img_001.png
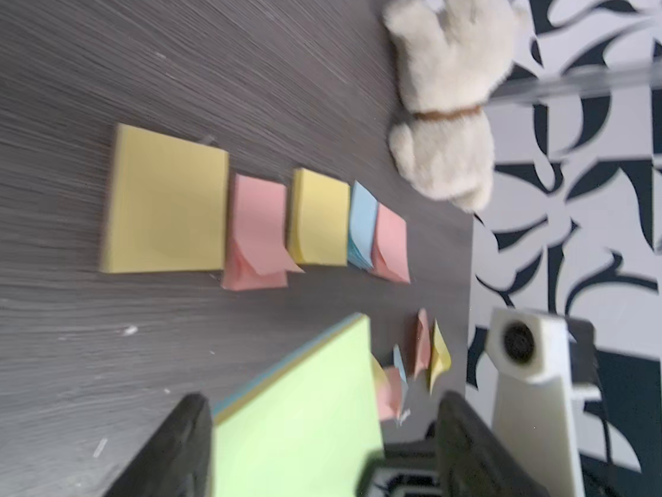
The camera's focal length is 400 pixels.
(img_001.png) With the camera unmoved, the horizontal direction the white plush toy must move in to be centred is left.
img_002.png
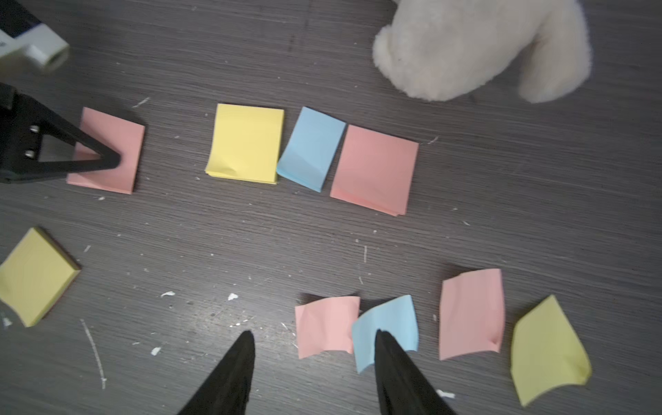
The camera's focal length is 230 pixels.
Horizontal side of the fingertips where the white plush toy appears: right
